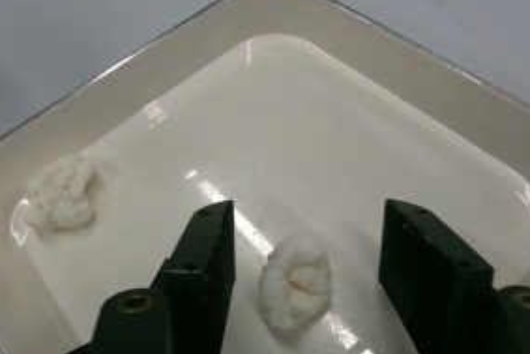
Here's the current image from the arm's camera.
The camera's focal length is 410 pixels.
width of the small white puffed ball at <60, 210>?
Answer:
0.018 metres.
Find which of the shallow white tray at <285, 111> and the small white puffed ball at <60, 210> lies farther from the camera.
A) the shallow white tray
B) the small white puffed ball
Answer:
A
